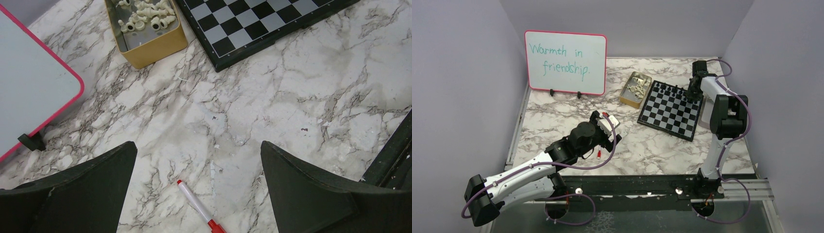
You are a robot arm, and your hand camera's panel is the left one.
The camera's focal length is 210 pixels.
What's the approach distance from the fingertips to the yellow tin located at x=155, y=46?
Approximately 0.248 meters

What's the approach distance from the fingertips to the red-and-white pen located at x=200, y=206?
Approximately 0.014 meters

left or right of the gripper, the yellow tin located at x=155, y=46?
Left

